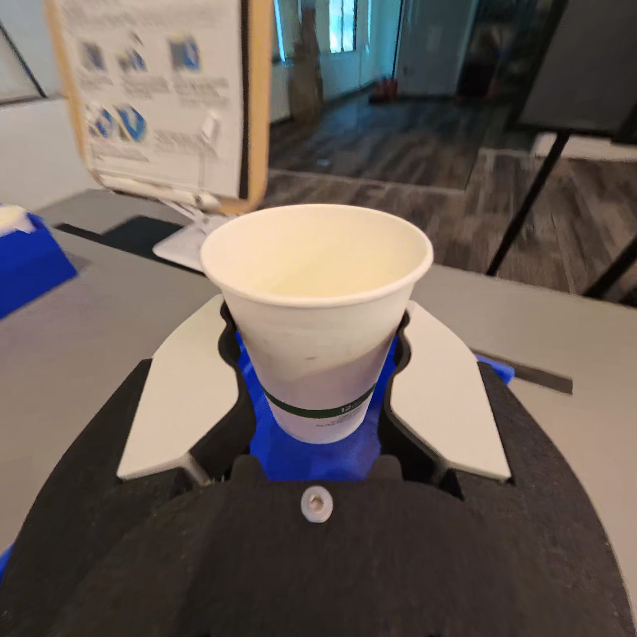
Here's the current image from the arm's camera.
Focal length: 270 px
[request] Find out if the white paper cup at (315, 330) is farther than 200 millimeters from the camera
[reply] No.
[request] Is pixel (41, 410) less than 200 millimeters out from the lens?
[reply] No.
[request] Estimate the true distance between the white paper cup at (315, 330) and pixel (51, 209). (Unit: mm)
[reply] 923 millimeters.
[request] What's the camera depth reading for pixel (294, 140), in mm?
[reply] 3851 millimeters.
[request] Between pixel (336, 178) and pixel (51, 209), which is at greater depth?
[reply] Pixel (336, 178).
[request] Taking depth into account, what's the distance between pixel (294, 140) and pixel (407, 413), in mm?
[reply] 4595 millimeters.
